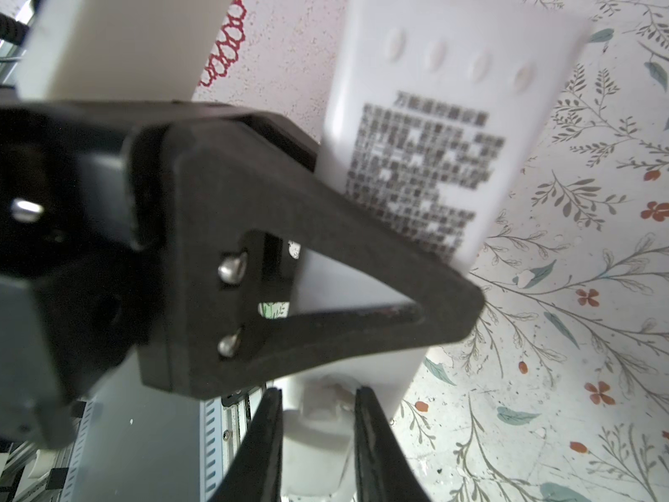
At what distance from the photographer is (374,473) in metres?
0.064

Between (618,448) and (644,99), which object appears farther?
(644,99)

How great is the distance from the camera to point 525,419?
0.692ft

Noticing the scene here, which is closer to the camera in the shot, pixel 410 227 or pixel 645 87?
pixel 410 227

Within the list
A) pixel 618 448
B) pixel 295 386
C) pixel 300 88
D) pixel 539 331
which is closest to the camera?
pixel 295 386

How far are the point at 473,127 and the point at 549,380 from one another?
0.227m

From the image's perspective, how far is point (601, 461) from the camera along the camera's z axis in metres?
0.185

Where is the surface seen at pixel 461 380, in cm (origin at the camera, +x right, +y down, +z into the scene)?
(10.5, 10.0, 24.1)

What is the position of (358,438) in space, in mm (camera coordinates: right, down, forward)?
(7, 51, 83)

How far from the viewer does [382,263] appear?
6.6 centimetres

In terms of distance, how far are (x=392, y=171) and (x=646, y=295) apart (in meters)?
0.249

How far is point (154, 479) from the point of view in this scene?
0.377m

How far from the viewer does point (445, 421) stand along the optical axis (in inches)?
9.27

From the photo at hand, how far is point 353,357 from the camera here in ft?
0.260

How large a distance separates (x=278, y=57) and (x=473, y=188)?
0.535m

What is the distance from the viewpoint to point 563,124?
0.944ft

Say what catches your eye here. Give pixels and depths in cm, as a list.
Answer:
- remote control (434, 82): 5.9 cm
- label (416, 178): 6.7 cm
